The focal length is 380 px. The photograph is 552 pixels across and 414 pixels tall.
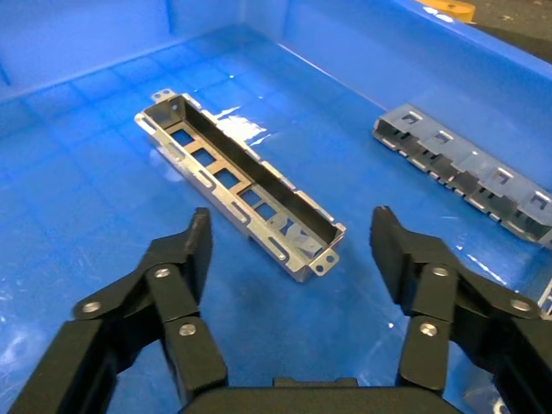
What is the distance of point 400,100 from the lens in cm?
26.3

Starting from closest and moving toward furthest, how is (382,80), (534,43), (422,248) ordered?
(422,248) → (382,80) → (534,43)

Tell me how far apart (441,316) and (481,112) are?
178 millimetres

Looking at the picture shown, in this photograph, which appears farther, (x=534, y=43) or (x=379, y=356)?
(x=534, y=43)

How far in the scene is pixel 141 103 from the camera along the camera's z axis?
24.4 cm

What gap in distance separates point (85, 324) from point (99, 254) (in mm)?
92

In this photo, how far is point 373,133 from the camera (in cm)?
25.0

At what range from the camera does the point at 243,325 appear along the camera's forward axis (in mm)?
167

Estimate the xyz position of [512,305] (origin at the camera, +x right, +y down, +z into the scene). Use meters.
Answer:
(0.064, 0.027, 0.102)

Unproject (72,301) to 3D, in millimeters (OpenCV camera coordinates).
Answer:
(-90, 42, 163)

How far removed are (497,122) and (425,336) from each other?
0.185 m

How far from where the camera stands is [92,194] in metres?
0.198

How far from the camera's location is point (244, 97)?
26.3 centimetres

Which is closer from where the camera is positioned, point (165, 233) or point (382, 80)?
point (165, 233)

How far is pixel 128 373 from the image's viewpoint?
0.488 feet

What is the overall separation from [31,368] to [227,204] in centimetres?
10.7

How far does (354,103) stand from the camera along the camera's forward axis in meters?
0.274

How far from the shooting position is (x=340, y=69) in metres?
0.285

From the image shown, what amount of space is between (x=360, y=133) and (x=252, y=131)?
73 mm

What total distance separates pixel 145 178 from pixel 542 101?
22.0 cm

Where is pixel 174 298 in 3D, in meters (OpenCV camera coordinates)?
(-0.028, 0.025, 0.102)

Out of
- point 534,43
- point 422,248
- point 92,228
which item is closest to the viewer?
point 422,248
